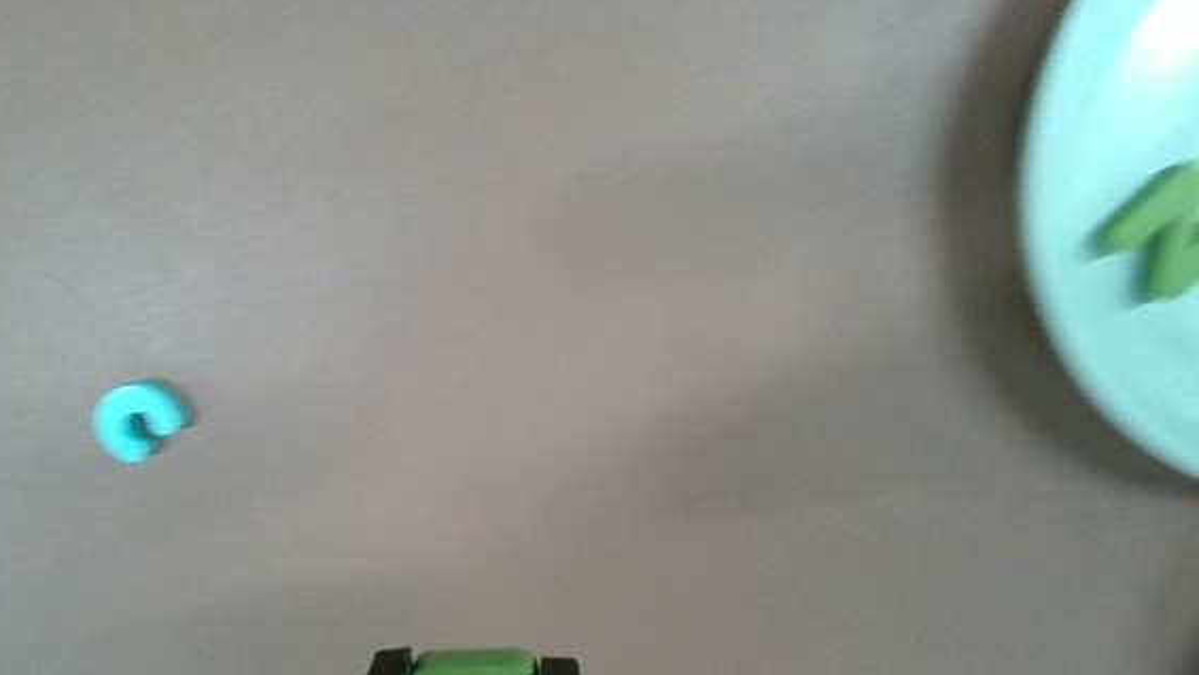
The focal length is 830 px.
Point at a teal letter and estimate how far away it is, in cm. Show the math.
Position in the image: (141, 421)
Edge pixels: (102, 447), (173, 386)
Apparent span = √((173 - 102)² + (447 - 386)²) = 94 px
Physical span ≈ 2.9 cm
Distance from the camera = focal length × physical span / apparent span = 830 × 2.9 / 94 = 25.6 cm
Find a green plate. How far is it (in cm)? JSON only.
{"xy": [1093, 175], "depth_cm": 23.0}
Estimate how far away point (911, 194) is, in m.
0.243
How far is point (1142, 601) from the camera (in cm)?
27.0
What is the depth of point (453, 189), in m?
0.245
